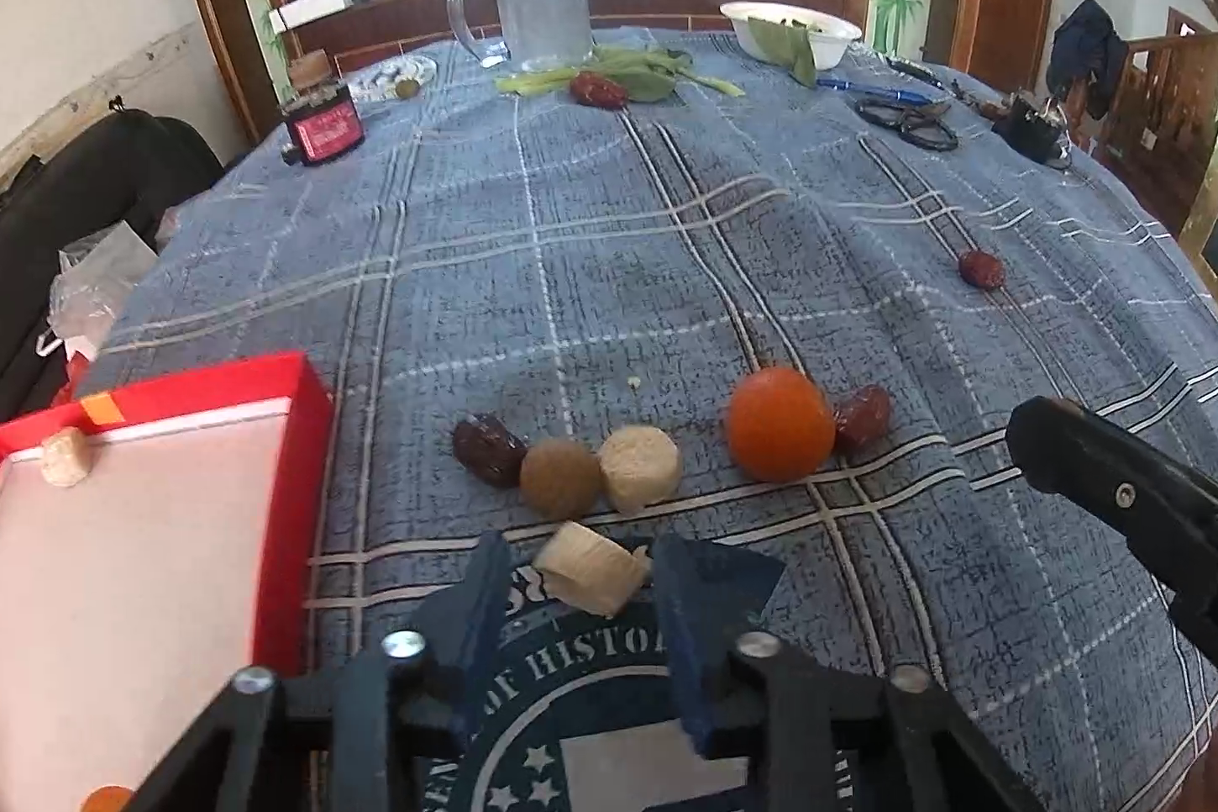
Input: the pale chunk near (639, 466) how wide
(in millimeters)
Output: 23
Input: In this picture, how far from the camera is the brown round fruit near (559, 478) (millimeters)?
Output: 135
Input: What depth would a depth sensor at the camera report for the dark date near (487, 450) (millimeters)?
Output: 147
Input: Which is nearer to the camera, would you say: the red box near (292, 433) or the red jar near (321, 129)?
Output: red box
